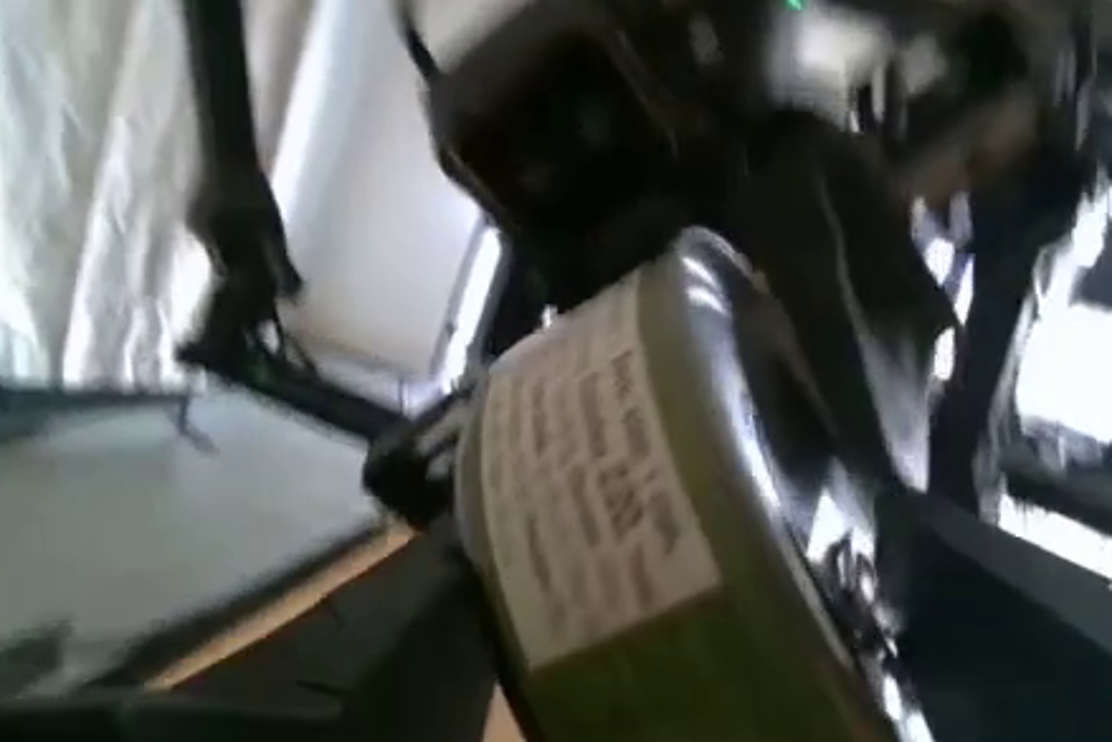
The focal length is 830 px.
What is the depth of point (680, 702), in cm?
7.6
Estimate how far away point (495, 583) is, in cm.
8.4
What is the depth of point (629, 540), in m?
0.08
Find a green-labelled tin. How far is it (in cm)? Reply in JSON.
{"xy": [647, 459], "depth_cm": 8.1}
